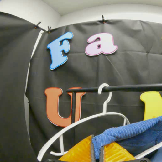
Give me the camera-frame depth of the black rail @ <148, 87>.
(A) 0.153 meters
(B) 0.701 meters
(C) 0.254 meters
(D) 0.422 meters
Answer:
(A)
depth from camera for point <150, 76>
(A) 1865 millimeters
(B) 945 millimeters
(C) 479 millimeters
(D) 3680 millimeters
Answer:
(C)
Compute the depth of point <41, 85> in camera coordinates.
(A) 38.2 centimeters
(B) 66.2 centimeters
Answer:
(B)
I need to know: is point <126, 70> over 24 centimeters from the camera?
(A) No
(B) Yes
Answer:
(B)
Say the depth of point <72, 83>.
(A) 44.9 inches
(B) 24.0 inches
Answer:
(B)
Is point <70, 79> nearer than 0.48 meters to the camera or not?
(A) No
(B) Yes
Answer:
(A)
